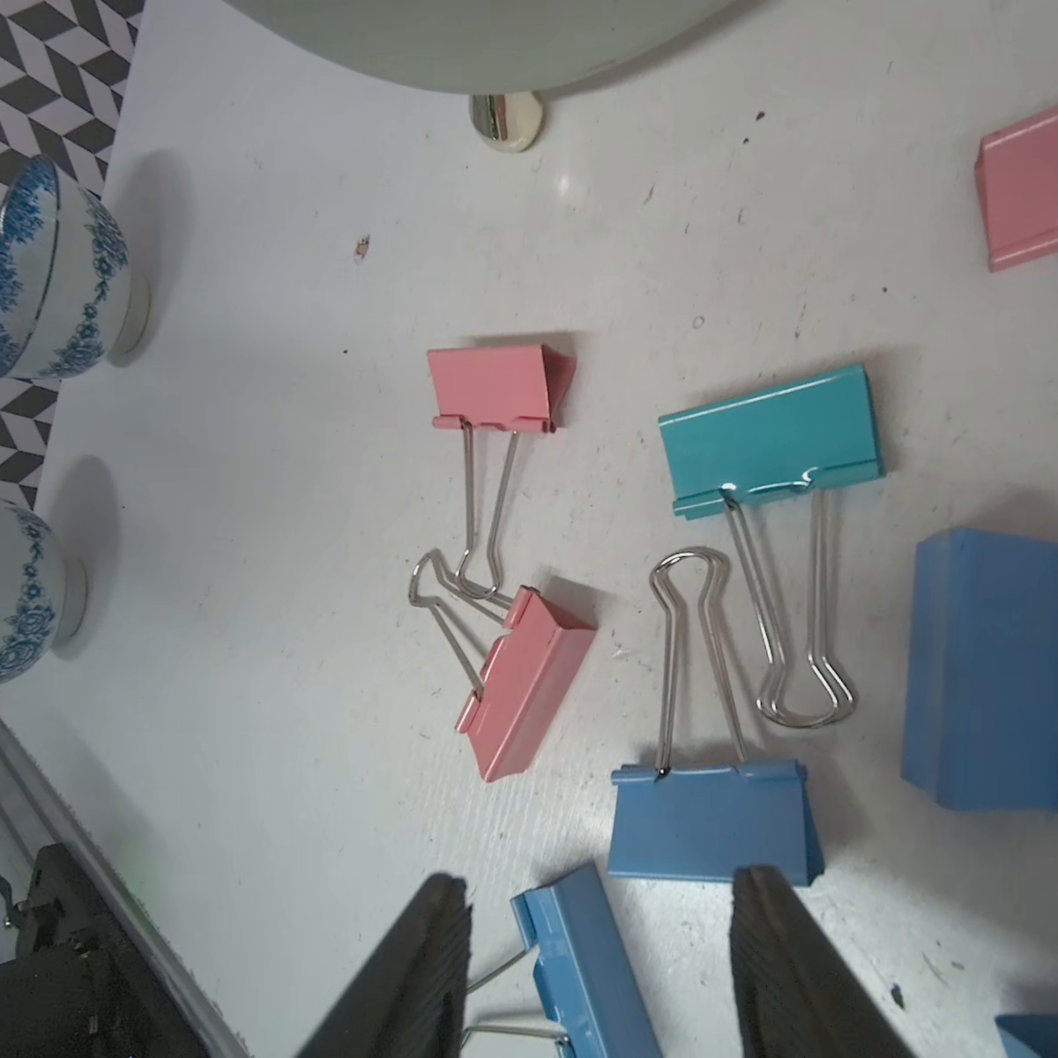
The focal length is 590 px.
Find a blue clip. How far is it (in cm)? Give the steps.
Position in the image: (575, 971)
Opposite edges: (537, 990), (627, 959)
Span in the image = √((627 − 537)² + (990 − 959)²) = 95 px
Physical span ≈ 2.5 cm
Depth = focal length × physical span / span in the image = 590 × 2.5 / 95 = 15.5 cm
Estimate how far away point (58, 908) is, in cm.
31.2
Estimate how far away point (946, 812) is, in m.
0.124
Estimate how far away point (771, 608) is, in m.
0.146
